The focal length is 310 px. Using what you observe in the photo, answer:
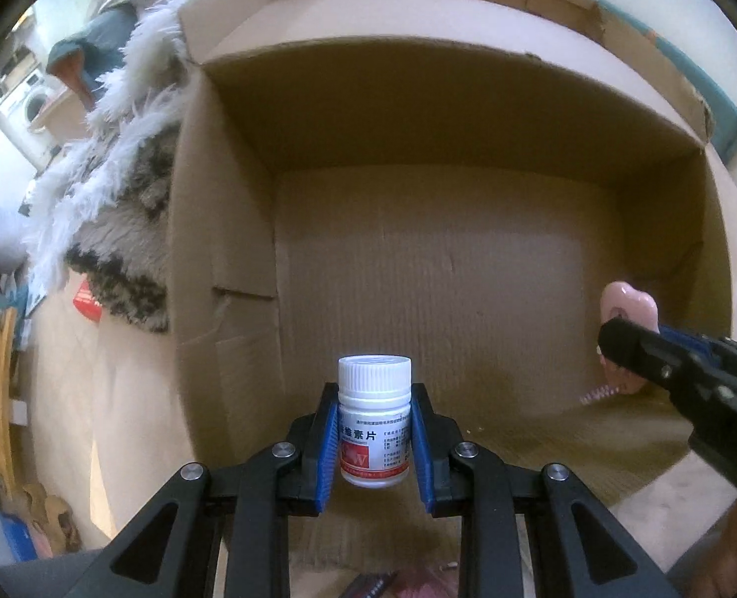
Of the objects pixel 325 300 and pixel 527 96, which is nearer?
pixel 527 96

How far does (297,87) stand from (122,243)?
0.132m

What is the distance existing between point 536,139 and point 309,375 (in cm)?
18.6

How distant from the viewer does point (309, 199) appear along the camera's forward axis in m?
0.174

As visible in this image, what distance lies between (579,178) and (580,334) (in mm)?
114

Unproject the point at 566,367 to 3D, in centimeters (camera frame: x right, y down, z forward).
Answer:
(13.4, 4.5, 17.2)

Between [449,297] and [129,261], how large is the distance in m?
0.191

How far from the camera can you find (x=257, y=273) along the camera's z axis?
140 millimetres

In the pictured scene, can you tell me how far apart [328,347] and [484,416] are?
10.3cm

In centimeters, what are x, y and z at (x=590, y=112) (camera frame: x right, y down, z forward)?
(10.4, -9.0, 9.6)

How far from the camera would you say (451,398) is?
16.9 cm

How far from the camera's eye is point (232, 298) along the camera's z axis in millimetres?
112

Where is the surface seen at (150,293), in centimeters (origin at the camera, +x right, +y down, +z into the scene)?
(-14.9, -0.5, 17.1)

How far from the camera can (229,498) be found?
0.200 feet

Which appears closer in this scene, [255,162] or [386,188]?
[255,162]

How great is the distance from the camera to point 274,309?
0.544 feet

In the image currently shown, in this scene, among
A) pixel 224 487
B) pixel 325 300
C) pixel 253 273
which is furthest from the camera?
pixel 325 300

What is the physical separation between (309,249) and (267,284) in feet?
0.109

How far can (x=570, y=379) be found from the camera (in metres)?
0.171

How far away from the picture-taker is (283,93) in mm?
97

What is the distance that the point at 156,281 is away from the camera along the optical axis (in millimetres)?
145

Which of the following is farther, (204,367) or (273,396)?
(273,396)

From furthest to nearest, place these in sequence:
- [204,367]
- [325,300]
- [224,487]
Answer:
[325,300], [204,367], [224,487]
